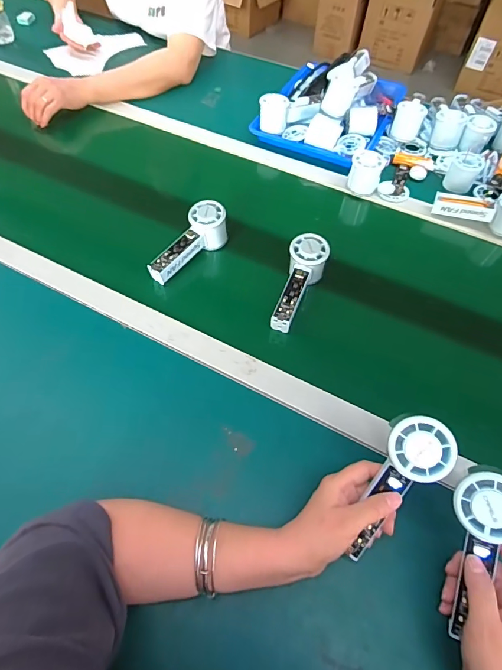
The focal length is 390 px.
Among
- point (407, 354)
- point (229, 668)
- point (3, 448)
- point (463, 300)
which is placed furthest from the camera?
point (407, 354)

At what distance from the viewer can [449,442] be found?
351mm

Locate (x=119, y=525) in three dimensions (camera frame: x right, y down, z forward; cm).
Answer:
(-11.9, 17.2, 35.3)

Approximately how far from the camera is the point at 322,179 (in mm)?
768

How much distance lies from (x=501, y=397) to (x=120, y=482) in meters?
0.797

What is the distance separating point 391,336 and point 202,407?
0.668 m

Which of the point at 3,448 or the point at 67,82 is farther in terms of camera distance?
the point at 67,82

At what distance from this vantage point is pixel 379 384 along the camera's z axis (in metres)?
1.058

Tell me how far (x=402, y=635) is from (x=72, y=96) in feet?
3.416

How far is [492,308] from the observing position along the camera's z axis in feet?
2.717

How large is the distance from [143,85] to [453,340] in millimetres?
918

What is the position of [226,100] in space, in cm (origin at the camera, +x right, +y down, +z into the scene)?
(-5.6, -53.7, 89.4)

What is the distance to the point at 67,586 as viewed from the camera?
0.261 m

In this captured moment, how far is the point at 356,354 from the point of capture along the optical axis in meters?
1.075

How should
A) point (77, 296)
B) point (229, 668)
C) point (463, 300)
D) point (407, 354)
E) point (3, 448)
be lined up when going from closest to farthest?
point (229, 668), point (3, 448), point (77, 296), point (463, 300), point (407, 354)

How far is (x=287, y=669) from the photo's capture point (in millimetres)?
364

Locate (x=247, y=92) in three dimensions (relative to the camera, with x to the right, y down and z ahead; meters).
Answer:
(-0.007, -0.559, 0.900)

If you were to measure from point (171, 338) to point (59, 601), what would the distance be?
34.0cm

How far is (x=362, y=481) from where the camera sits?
0.394 metres

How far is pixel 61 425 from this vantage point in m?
0.493

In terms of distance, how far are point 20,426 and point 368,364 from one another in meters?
0.839

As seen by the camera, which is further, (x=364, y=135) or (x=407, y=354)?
(x=407, y=354)

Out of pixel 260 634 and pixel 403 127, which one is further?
pixel 403 127
